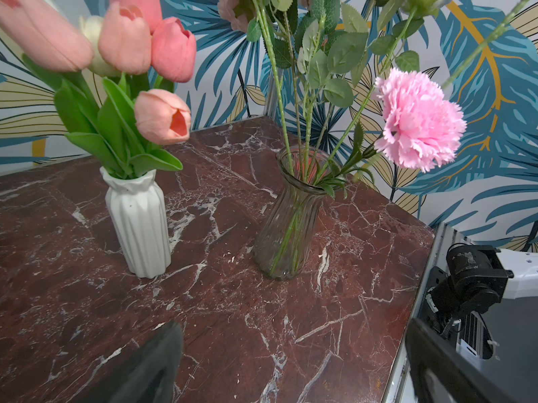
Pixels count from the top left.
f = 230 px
Input: Measure the gap from the fingertips to the white ribbed vase at pixel x=135, y=202. Measure in mm.
Output: 254 millimeters
Input: Is the pink carnation at pixel x=424, y=129 leftward or rightward of the gripper?
Output: right
Input: Looking at the wrist camera feed, what's the up/down separation between the pink carnation at pixel x=424, y=129 and the gripper's pointing line (mm)?
Output: 61 millimeters up
Input: How far to go forward till I'm level with the pink carnation at pixel x=424, y=129 (mm)?
Output: 88 millimeters
